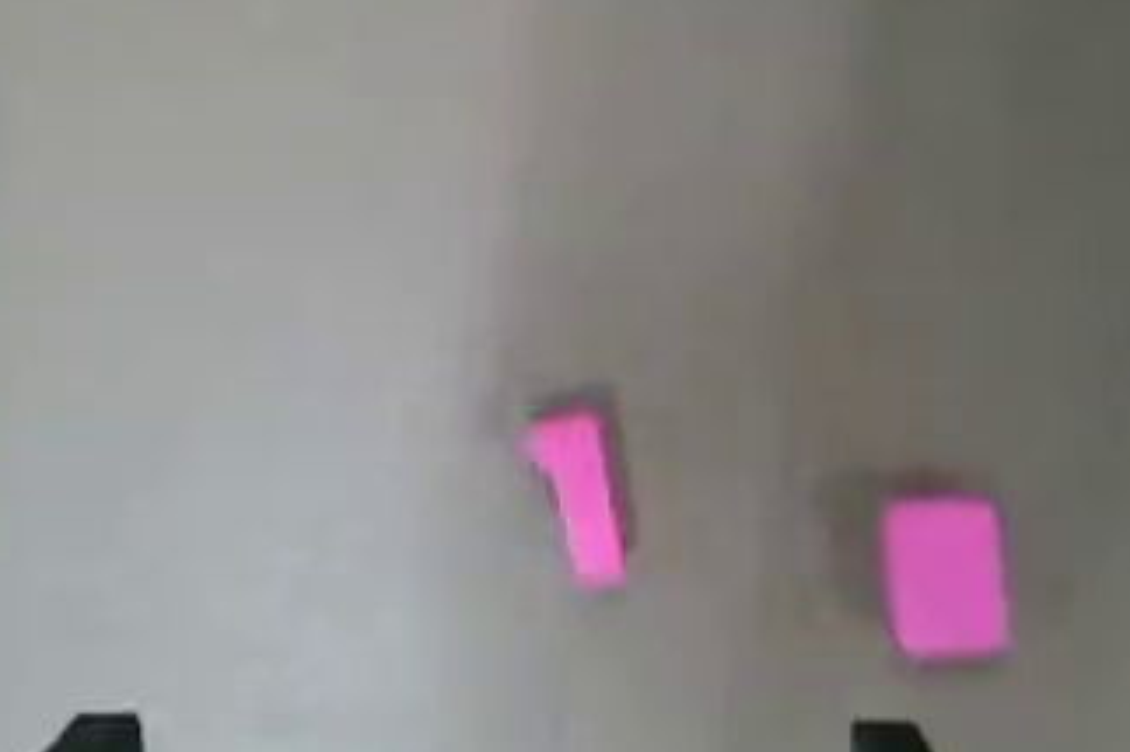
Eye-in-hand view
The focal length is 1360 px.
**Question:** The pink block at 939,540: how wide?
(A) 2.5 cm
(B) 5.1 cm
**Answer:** (A) 2.5 cm

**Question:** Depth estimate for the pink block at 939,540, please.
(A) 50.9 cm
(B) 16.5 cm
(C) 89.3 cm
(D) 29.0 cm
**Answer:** (D) 29.0 cm

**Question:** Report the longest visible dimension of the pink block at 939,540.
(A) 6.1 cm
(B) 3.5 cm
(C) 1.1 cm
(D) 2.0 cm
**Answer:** (B) 3.5 cm

